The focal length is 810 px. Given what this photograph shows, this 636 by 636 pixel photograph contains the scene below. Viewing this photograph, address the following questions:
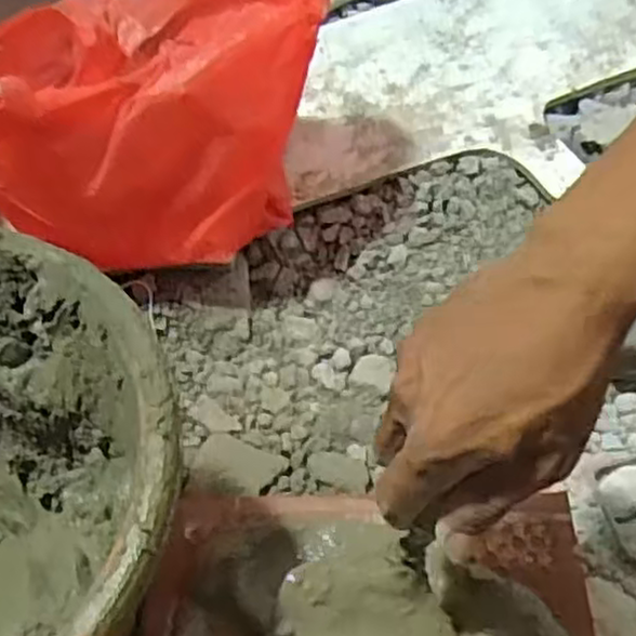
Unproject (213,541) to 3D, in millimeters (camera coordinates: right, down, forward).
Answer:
(-64, 136, 490)

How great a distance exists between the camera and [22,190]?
0.51 meters

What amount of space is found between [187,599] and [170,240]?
245 mm

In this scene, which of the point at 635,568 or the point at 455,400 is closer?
the point at 455,400

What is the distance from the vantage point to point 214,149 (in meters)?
0.52

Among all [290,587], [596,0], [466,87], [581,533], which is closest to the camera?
[290,587]

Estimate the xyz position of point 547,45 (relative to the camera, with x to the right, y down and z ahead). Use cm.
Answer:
(21.8, -25.8, 77.4)

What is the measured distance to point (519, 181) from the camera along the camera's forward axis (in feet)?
2.24

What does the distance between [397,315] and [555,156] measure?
202 mm

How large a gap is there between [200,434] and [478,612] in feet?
0.77

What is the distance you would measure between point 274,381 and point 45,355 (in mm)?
250

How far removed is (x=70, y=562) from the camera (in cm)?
34.9

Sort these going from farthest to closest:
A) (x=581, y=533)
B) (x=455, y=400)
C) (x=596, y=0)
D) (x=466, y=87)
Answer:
(x=596, y=0), (x=466, y=87), (x=581, y=533), (x=455, y=400)

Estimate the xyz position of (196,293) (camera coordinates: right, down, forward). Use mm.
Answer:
(-94, -19, 623)

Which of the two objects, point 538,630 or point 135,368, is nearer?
point 135,368

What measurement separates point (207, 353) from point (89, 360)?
242 millimetres

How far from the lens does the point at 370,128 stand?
709mm

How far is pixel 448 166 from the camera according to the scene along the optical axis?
2.254ft

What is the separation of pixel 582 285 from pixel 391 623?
7.41 inches

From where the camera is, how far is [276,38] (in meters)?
0.52

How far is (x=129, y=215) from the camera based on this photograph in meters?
0.55

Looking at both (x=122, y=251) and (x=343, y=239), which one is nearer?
(x=122, y=251)

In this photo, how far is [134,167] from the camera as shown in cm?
52.2
